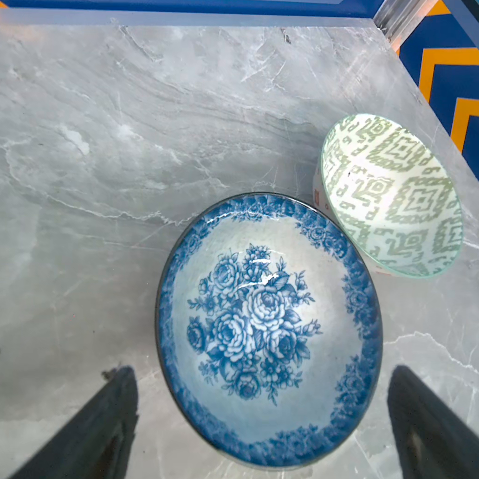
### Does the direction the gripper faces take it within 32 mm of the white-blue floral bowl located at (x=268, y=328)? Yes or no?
no

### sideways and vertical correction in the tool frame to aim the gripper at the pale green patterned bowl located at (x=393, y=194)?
right by 113 mm, then down by 23 mm

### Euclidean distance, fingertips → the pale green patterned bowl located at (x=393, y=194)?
216 mm

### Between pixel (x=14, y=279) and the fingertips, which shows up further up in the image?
pixel (x=14, y=279)

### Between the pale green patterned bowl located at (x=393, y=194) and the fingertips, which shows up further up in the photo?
the pale green patterned bowl located at (x=393, y=194)

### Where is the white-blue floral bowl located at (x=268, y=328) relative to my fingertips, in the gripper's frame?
right by 3 mm, then down by 65 mm, then forward by 83 mm

